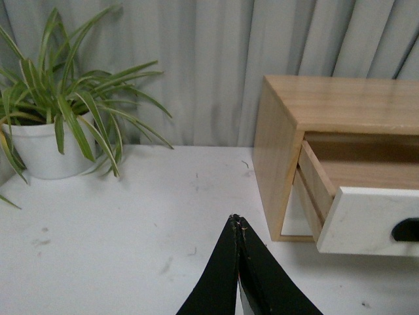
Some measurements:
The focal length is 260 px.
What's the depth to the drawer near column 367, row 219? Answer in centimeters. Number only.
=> 23.2
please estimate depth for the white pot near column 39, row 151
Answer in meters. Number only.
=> 0.497
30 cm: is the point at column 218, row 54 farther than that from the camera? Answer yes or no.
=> Yes
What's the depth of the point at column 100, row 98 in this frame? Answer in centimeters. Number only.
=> 58.5
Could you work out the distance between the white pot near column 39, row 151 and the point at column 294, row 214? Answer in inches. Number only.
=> 18.7
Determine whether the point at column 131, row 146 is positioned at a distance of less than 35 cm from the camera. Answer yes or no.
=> No
